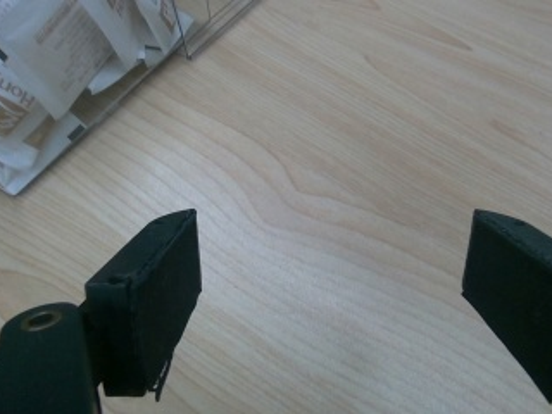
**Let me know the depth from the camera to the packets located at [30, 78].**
approximately 17.3 cm

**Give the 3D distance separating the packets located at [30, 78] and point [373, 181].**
approximately 17.1 cm

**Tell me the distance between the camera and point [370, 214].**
approximately 19.4 cm

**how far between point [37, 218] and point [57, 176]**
approximately 2.5 cm

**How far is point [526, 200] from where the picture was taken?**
approximately 19.6 cm

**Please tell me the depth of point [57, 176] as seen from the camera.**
approximately 20.8 cm

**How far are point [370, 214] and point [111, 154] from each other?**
approximately 14.6 cm

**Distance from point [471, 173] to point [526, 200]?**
approximately 3.2 cm

